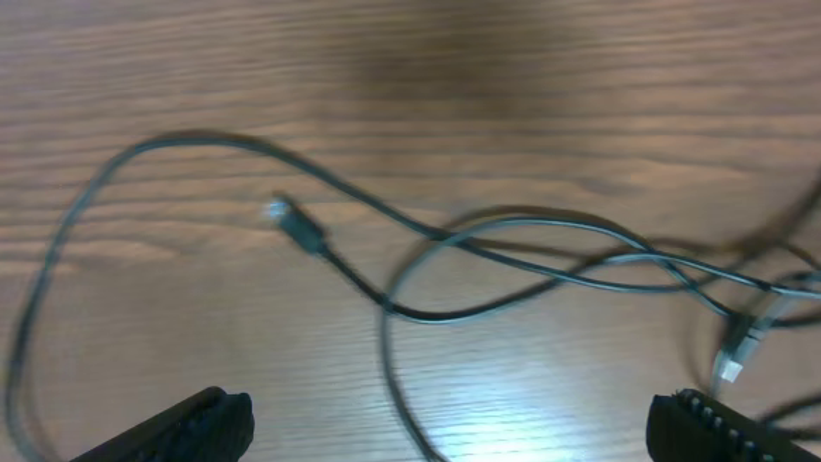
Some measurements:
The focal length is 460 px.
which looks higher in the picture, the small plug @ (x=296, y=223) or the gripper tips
the small plug @ (x=296, y=223)

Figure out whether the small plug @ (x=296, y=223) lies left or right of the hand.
left

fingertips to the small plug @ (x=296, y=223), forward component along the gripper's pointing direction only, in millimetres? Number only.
176

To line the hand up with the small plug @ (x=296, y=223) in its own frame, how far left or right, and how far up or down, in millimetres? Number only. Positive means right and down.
[-91, 29]

